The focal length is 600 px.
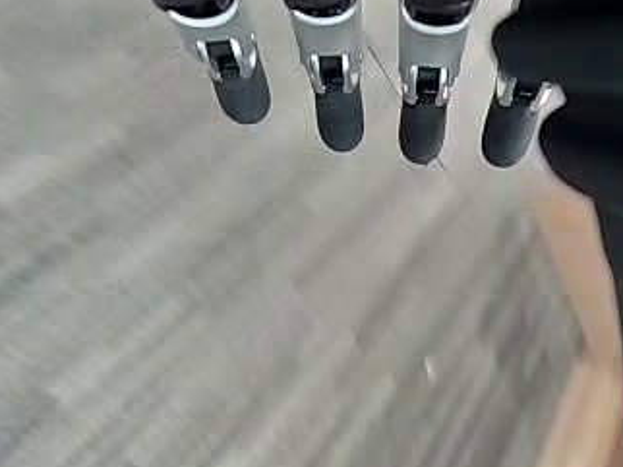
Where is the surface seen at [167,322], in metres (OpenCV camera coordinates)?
(-0.165, 0.105, 0.718)

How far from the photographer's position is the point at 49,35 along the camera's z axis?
0.73m

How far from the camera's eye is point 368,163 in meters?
1.02

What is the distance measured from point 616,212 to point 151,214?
2.347 feet

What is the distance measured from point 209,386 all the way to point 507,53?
706 mm

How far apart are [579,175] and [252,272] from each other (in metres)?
0.76

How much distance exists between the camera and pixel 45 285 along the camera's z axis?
25.40 inches

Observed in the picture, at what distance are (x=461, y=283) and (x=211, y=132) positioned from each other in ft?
1.78

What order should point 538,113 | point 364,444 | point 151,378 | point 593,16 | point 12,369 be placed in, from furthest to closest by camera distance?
point 364,444, point 151,378, point 12,369, point 538,113, point 593,16

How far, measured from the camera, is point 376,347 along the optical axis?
3.013 feet

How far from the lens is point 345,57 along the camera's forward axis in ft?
0.54

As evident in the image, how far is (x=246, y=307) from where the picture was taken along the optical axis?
0.79m

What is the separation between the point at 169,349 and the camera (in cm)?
71.0

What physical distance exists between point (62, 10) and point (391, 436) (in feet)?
2.30

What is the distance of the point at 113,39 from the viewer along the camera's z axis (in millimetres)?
777

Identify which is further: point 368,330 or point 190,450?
point 368,330

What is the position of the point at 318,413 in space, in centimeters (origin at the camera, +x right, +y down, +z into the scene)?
(1.0, 25.0, 81.8)

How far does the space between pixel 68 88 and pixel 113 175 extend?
0.10m

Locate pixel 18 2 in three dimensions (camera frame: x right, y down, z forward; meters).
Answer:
(-0.307, -0.242, 0.715)

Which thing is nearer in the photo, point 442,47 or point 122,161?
point 442,47

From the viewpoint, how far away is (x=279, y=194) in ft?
2.88

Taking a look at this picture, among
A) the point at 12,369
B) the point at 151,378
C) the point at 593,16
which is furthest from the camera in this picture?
the point at 151,378
